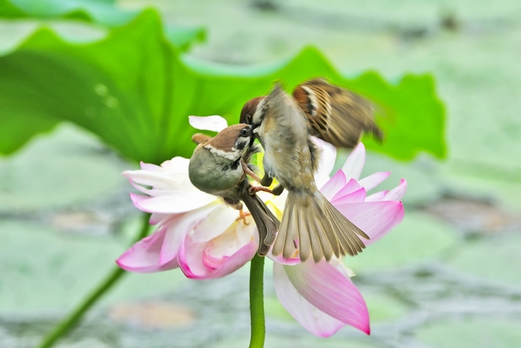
The vector from the sparrow @ (299, 182) to the lotus flower @ (236, 241) has a length of 5.9cm.
The photo places the lotus flower at a depth of 67.1cm.
The depth at the sparrow @ (299, 182) is 66.6cm.
